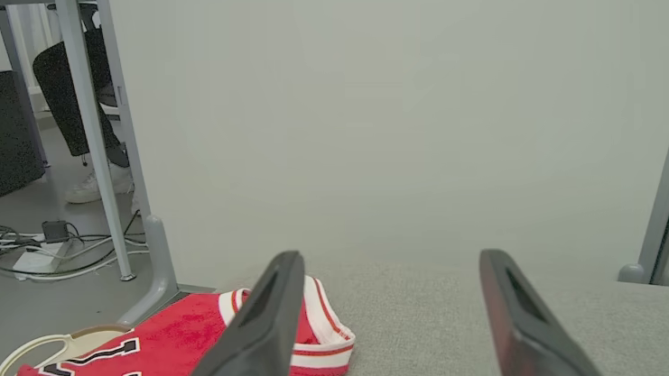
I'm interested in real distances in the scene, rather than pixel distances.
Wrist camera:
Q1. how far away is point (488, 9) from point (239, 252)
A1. 67.6 cm

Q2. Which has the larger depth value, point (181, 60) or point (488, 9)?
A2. point (181, 60)

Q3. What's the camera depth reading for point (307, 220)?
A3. 89.9 cm

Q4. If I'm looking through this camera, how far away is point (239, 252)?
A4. 98.1 cm

